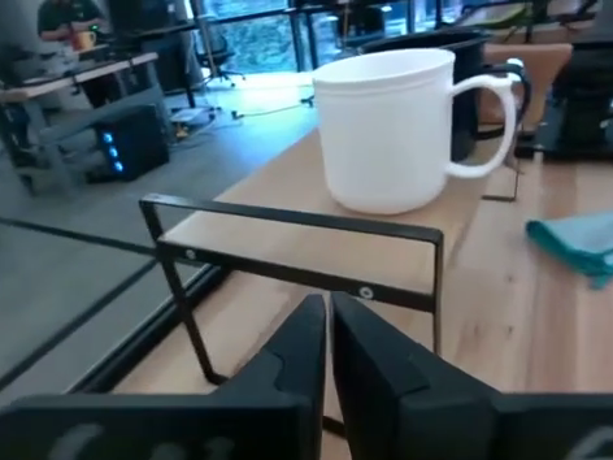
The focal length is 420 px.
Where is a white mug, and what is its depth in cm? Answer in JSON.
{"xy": [386, 91], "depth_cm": 22.2}
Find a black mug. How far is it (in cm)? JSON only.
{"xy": [466, 65], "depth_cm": 29.3}
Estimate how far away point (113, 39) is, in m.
3.59
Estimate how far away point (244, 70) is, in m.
5.13
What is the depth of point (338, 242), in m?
0.27
